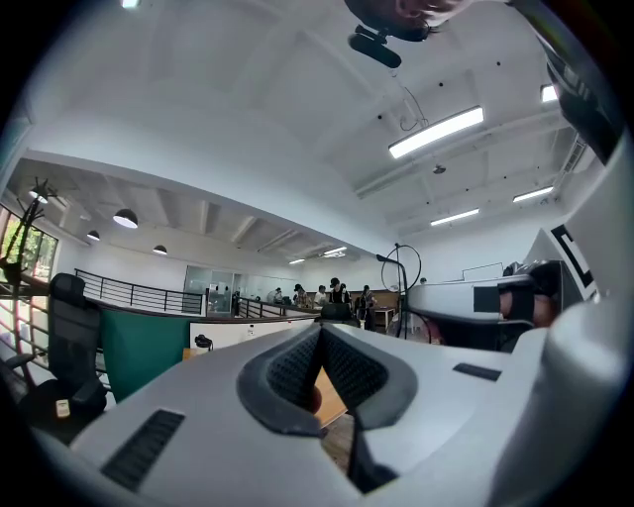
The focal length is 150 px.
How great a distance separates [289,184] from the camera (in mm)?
1925

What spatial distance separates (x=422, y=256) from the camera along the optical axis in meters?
4.170

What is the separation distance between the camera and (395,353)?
0.061 meters

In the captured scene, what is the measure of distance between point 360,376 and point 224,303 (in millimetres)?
6499

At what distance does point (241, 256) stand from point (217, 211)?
2.275 m

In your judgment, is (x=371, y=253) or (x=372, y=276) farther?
(x=372, y=276)

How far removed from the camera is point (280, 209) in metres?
1.733

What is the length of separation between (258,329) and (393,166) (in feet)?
11.134

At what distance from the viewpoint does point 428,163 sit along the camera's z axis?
216.9 centimetres

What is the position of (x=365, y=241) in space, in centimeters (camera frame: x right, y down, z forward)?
(97.4, -22.0, 293.9)

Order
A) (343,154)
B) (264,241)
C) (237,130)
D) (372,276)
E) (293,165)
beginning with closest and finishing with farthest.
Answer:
(237,130), (293,165), (343,154), (372,276), (264,241)

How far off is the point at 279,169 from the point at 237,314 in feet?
17.951

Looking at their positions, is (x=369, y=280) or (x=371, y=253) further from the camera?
(x=369, y=280)

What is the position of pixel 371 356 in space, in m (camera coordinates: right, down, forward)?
(0.027, 0.051, 0.062)

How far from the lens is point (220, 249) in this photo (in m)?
5.361

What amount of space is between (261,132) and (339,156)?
4.589 ft

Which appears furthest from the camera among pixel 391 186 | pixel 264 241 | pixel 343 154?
pixel 264 241

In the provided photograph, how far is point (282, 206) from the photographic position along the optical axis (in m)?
1.763

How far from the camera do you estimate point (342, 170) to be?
2.744 m

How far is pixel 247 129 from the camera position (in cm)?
159.3

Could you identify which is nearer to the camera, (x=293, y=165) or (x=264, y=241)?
(x=293, y=165)

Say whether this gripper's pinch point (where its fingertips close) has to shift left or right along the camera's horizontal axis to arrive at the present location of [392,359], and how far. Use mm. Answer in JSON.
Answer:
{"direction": "right", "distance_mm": 27}

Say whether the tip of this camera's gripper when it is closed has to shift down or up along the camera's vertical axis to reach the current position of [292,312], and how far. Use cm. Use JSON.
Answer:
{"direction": "down", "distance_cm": 115.8}

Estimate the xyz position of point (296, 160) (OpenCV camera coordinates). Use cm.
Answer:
(-31.5, -142.2, 210.7)

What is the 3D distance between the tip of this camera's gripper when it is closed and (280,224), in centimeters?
186.0

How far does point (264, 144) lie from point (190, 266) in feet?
17.867

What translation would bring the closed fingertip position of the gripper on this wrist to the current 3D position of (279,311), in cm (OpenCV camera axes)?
(-86.1, 132.0, 314.0)
